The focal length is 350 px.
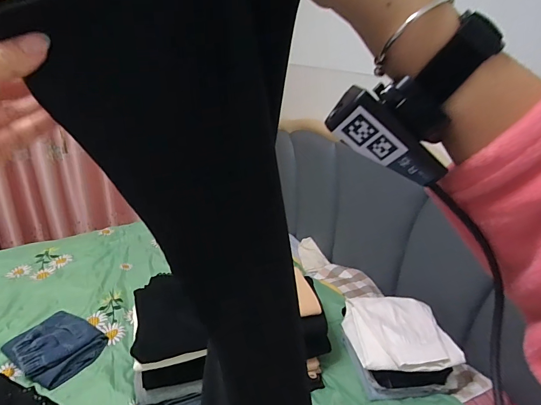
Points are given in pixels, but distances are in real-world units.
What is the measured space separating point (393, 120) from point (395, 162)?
25 millimetres

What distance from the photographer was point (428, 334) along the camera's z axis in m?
1.094

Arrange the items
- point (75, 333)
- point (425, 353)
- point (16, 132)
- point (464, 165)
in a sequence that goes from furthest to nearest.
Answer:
point (75, 333) > point (425, 353) > point (16, 132) > point (464, 165)

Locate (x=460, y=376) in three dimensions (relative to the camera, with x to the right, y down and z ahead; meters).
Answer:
(0.618, 0.564, 1.145)

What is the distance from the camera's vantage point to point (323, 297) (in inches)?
52.33

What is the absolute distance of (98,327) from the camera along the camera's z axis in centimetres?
120.6

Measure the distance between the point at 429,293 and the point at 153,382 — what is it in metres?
0.956

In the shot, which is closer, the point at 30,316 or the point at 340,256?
the point at 30,316

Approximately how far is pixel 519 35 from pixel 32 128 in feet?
1.322

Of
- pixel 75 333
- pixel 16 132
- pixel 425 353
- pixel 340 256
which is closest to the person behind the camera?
pixel 16 132

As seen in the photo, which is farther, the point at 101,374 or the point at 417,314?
the point at 417,314

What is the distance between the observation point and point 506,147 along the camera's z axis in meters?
0.178

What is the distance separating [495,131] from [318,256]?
63.42 inches

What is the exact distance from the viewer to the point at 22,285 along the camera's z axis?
4.562ft

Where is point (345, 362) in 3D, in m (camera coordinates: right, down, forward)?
(0.240, 0.512, 1.127)

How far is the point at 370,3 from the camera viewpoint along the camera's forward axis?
182 millimetres

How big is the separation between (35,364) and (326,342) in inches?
33.75

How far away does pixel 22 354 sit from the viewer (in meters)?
1.050

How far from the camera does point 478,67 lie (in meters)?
0.179

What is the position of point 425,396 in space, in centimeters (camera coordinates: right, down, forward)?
(45.5, 56.8, 103.3)

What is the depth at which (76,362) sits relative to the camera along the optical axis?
42.36 inches

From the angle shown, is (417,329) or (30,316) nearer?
(417,329)

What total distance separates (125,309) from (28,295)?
0.390m
